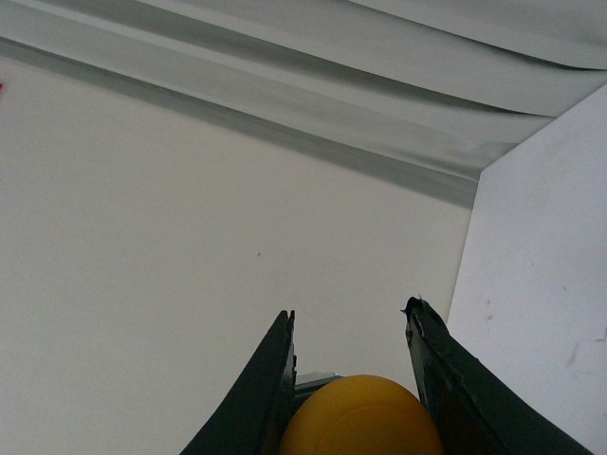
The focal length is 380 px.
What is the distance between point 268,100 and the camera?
2.456ft

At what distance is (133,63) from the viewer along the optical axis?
0.745 metres

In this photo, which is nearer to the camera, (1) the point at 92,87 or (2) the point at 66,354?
(2) the point at 66,354

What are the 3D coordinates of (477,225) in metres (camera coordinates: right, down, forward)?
(0.357, -0.015, 0.774)

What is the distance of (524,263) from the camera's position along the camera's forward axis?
1.901 feet

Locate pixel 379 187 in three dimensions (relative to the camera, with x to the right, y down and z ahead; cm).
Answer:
(16.6, -9.9, 82.9)

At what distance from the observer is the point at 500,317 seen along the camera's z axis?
600mm

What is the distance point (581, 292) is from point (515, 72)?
30.0 centimetres

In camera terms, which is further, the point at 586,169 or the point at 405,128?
the point at 405,128

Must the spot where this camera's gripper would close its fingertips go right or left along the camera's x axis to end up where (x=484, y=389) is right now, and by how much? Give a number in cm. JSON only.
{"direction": "right", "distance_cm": 2.6}

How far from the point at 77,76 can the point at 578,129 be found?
3.232ft

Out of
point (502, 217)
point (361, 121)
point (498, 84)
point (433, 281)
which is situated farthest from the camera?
point (433, 281)

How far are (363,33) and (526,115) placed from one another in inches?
11.97

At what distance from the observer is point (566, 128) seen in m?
0.565

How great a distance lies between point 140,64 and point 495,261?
0.768m

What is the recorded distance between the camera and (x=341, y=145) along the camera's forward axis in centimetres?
84.4

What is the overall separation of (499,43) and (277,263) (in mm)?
538

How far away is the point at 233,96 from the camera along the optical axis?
768 millimetres

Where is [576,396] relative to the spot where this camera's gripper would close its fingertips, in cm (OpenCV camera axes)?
(28.9, 15.7, 30.7)

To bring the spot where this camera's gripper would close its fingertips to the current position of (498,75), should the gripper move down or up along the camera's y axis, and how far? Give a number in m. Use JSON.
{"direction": "up", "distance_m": 0.241}

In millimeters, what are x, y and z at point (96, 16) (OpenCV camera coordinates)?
(-344, -357, 618)

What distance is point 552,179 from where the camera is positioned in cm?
56.5

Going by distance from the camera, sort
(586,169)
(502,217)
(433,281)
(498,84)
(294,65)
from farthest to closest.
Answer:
(433,281) → (502,217) → (294,65) → (498,84) → (586,169)

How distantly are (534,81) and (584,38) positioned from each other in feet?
0.273

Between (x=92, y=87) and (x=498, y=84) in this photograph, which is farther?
(x=92, y=87)

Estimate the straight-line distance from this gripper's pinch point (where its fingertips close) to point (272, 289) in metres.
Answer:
0.697

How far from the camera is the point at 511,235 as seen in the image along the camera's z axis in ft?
2.094
